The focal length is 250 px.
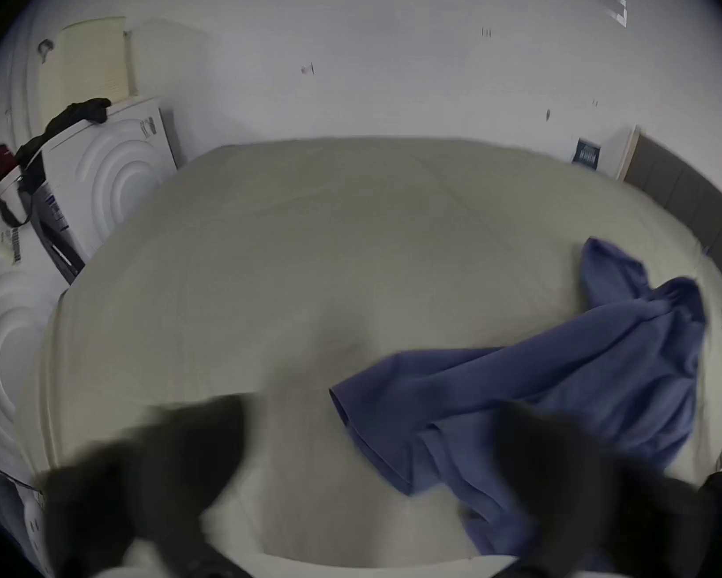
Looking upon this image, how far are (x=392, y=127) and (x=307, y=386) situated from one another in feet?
3.109

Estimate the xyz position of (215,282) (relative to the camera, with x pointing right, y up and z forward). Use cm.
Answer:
(-18.0, 0.8, 27.7)

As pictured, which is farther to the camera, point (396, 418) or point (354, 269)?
point (354, 269)

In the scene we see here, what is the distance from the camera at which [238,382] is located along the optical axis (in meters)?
0.195

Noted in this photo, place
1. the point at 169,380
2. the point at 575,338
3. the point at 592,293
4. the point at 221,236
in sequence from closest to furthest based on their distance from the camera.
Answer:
the point at 575,338, the point at 169,380, the point at 592,293, the point at 221,236

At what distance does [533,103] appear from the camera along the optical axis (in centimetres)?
66.7

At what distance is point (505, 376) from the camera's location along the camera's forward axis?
0.165m

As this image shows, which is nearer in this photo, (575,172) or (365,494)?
(365,494)

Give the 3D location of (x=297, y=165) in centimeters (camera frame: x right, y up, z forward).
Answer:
(-15.3, 29.3, 53.7)

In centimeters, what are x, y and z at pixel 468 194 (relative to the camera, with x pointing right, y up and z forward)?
(19.6, 17.5, 41.3)

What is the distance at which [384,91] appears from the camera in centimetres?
72.0

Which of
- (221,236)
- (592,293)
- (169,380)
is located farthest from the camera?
(221,236)

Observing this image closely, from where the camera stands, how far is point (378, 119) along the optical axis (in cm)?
79.8

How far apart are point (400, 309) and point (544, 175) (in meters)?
0.662

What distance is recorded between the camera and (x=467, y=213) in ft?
1.192

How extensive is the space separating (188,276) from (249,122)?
2.767 feet

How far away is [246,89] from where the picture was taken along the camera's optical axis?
69.1 cm

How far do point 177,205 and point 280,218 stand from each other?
0.314 metres

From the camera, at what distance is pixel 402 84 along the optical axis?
0.697 meters

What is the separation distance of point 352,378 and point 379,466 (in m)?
0.068

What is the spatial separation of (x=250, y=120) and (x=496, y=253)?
100.5 centimetres

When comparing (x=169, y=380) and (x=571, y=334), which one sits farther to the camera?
(x=169, y=380)

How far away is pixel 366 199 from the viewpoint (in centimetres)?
39.6
